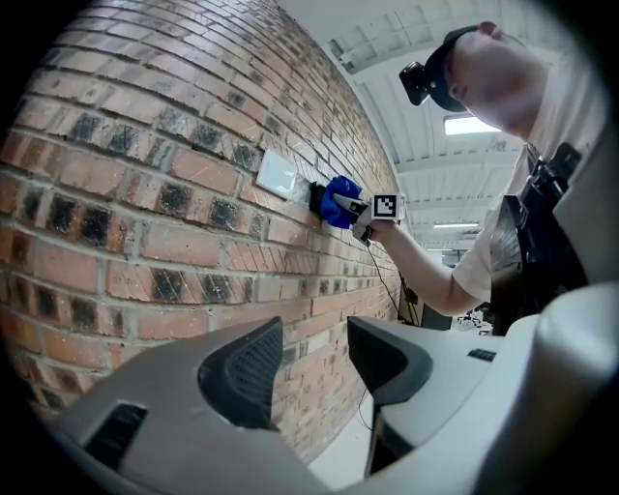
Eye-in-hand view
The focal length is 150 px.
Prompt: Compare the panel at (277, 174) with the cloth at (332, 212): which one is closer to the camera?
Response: the panel

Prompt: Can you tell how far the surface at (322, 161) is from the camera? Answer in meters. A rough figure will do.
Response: about 0.43 meters

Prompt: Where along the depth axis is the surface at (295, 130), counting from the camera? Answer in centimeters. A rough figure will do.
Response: about 34 centimeters

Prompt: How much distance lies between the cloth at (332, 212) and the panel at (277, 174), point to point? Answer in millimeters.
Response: about 178 millimeters

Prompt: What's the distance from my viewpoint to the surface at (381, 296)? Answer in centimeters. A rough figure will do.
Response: about 97 centimeters

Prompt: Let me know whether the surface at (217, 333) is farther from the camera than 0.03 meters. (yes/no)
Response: yes

